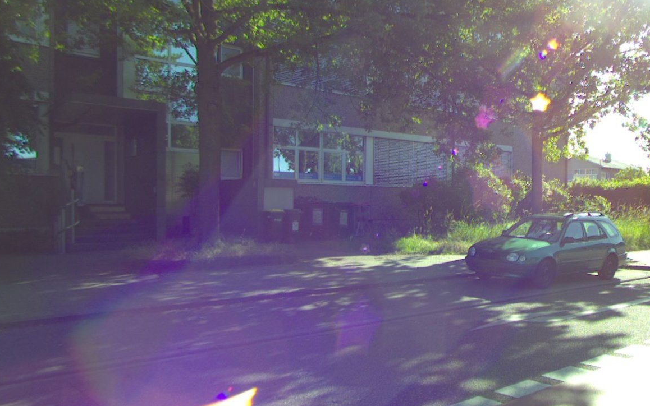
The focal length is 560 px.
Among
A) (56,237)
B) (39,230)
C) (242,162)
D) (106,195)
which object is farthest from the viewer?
(242,162)

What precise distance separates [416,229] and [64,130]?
11712 millimetres

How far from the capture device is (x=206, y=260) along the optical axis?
1131cm

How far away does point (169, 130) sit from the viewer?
20.0 metres

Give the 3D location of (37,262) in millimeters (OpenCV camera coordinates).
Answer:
(-5981, 1216, 12514)

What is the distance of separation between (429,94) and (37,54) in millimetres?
7929

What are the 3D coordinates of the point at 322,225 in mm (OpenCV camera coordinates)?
(-49, 751, 19638)

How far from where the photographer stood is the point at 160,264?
1099 cm

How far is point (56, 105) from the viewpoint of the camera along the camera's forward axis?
15.9m

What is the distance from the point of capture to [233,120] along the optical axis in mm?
18399

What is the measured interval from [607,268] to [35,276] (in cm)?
1118

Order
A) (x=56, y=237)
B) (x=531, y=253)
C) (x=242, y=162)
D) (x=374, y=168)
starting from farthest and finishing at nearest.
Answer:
(x=374, y=168), (x=242, y=162), (x=56, y=237), (x=531, y=253)

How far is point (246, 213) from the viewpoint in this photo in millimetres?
18567

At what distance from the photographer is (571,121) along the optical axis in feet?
63.4

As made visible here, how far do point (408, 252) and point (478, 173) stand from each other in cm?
720

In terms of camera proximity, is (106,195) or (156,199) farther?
(106,195)

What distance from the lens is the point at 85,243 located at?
1527 centimetres

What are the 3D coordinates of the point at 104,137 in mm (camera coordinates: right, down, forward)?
(-7206, -2074, 19457)

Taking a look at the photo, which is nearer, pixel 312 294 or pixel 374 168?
pixel 312 294

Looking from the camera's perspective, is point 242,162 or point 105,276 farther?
point 242,162

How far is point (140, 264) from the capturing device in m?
11.2

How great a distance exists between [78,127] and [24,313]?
42.3ft

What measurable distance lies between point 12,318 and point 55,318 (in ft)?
1.51
